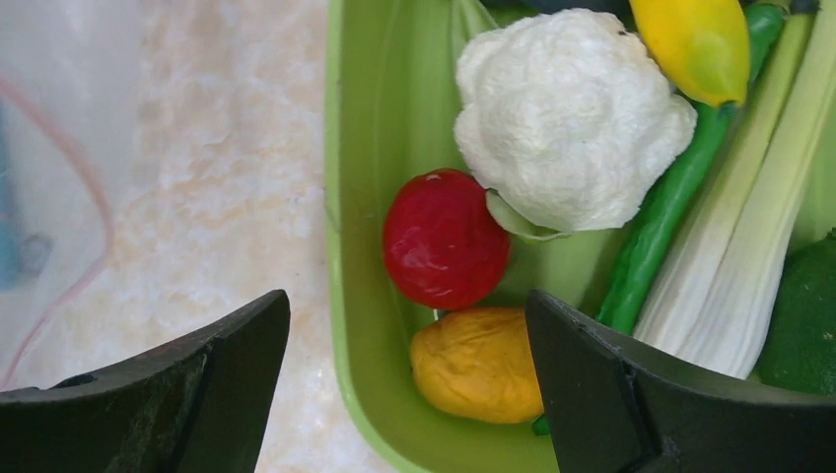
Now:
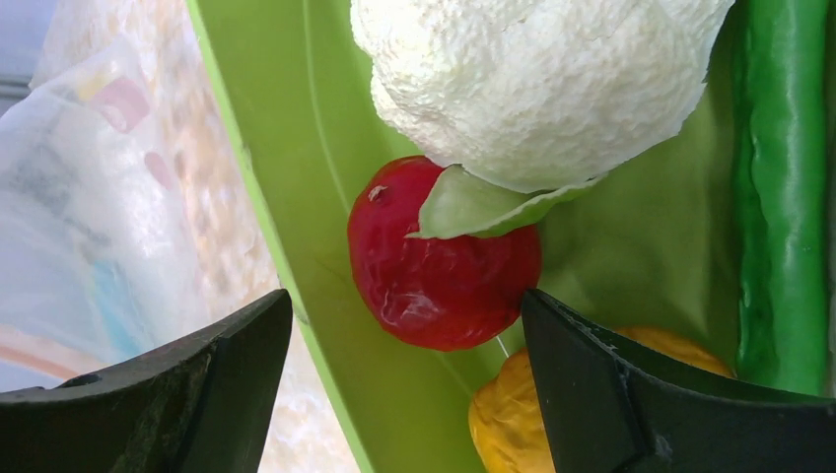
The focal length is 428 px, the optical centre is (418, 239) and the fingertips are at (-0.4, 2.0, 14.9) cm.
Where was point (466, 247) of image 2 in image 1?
[465, 239]
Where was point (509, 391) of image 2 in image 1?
[453, 338]
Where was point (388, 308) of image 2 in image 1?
[399, 252]
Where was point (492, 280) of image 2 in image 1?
[471, 266]
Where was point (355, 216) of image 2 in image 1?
[411, 185]
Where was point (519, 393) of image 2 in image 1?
[461, 340]
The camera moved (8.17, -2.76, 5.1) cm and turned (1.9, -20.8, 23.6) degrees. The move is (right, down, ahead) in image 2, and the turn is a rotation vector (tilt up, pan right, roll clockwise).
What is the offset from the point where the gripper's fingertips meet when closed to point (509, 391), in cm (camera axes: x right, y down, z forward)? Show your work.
Match in image 1: (453, 338)
Lens distortion: small
Corrected for the turn = (453, 338) rotated by (-1.9, 20.8, -23.6) degrees = (665, 306)
Parallax in x = 665 - 509 = 156 px
Pixels from centre = 665 - 418 = 247 px
Depth = (focal length · move right - pixels from centre · move ahead) / parallax = (428 · 8.17 - 247 · 5.1) / 156 = (3496.76 - 1259.7) / 156 = 2237.06 / 156 = 14.3 cm
Right of the camera = (x - centre x) · depth / focal length = (509 - 418) · 14.3 / 428 = 3.0 cm
Down from the camera = (y - centre y) · depth / focal length = (391 - 239) · 14.3 / 428 = 5.1 cm
Offset = (right, down, depth) - fingertips = (3.0, 5.1, 14.3) - (-0.4, 2.0, 14.9) = (3.4, 3.1, -0.6) cm
If I closed now, would that point be between the fingertips? maybe
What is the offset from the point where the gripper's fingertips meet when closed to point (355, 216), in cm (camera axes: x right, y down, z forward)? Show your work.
Match in image 1: (411, 185)
Lens distortion: small
Corrected for the turn = (411, 185) rotated by (-1.9, 20.8, -23.6) degrees = (548, 171)
Parallax in x = 548 - 355 = 193 px
Pixels from centre = 548 - 418 = 130 px
Depth = (focal length · move right - pixels from centre · move ahead) / parallax = (428 · 8.17 - 130 · 5.1) / 193 = (3496.76 - 663) / 193 = 2833.76 / 193 = 14.7 cm
Right of the camera = (x - centre x) · depth / focal length = (355 - 418) · 14.7 / 428 = -2.2 cm
Down from the camera = (y - centre y) · depth / focal length = (216 - 239) · 14.7 / 428 = -0.8 cm
Offset = (right, down, depth) - fingertips = (-2.2, -0.8, 14.7) - (-0.4, 2.0, 14.9) = (-1.8, -2.8, -0.2) cm
If I closed now, would that point be between the fingertips? no
